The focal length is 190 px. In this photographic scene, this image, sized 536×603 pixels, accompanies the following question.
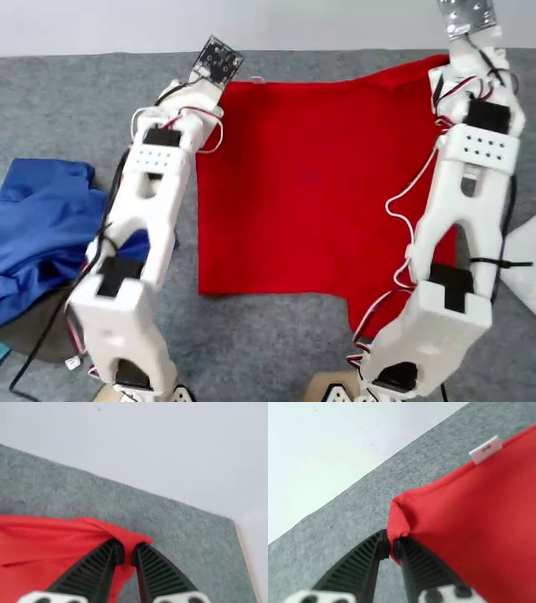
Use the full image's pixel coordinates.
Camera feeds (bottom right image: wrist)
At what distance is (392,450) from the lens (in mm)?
320

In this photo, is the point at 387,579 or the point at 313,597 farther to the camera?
the point at 387,579

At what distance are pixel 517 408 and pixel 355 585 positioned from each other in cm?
29.7

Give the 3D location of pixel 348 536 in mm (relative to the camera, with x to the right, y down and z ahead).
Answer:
(-75, 47, 270)

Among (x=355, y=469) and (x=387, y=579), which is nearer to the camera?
(x=387, y=579)

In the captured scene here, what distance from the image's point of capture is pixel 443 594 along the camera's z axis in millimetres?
73

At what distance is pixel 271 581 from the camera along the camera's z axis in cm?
28.5

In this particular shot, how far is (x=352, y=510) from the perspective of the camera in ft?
0.947

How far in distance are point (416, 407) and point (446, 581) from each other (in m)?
0.263

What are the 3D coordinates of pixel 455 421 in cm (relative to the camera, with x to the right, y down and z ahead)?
(8.3, -12.5, 28.8)

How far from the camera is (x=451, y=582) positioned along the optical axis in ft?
0.266

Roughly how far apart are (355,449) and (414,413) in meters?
0.105

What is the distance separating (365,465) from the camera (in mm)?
327

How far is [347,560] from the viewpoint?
0.322 ft

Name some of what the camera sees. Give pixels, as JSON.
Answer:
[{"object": "white label", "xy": [486, 449]}]

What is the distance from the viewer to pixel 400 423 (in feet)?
0.936

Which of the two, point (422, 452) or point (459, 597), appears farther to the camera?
point (422, 452)

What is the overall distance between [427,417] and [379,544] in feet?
0.797
